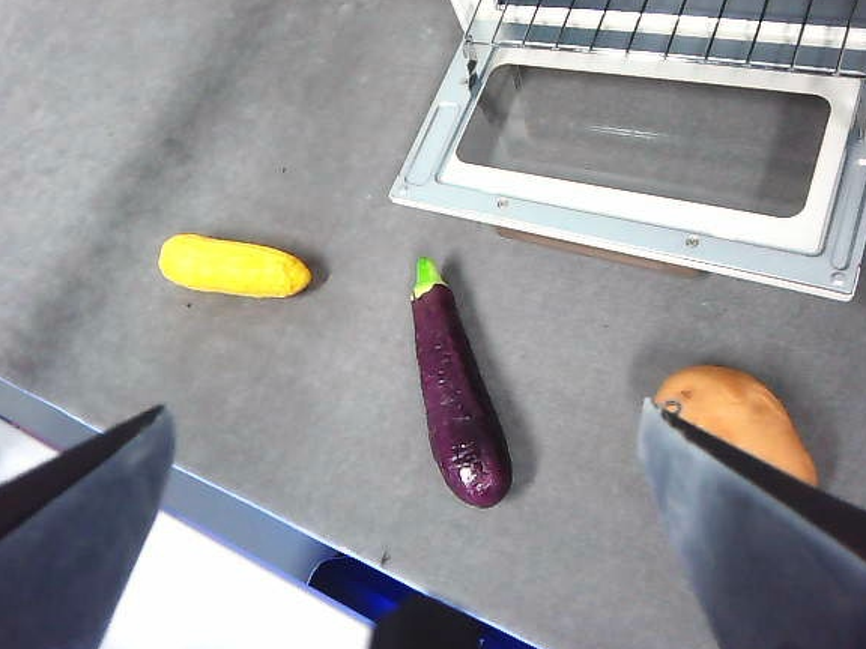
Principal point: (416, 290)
Input: Relative to the gripper's fingertips, what are the x, y and z of the eggplant? Camera axes x right, y down, z forward; units centimetres.
Output: (3.0, 6.1, 27.1)
